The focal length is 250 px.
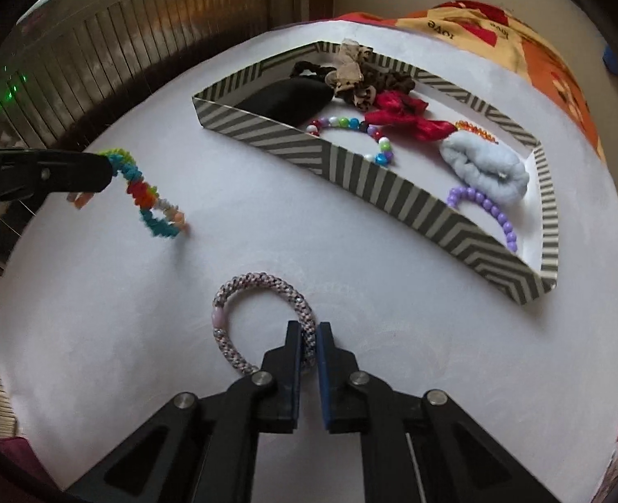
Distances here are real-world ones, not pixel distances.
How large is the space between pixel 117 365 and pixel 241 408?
4.78 inches

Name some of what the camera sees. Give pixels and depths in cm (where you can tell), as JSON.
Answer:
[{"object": "bracelet", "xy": [261, 322]}, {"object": "wooden slats", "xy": [124, 38]}, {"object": "striped tray", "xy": [356, 164], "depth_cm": 14.5}]

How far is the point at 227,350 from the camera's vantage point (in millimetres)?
121

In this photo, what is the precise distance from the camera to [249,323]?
131 mm

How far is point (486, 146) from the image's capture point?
0.513 feet

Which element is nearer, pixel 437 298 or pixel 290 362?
pixel 290 362

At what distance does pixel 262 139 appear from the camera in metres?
0.180

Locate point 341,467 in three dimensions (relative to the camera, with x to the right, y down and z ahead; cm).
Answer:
(1.8, 11.2, 9.5)

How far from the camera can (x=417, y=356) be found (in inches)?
4.82

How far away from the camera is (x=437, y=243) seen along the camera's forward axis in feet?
0.503

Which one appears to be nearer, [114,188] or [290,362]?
[290,362]

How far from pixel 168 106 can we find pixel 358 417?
359 mm

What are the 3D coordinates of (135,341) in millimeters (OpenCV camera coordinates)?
(-109, 55, 123)

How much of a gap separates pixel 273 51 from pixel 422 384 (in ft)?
1.527

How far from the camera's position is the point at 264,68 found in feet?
0.760

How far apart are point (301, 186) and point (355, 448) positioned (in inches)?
6.67

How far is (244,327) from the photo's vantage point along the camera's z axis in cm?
13.0

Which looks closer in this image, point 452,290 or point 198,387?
point 198,387
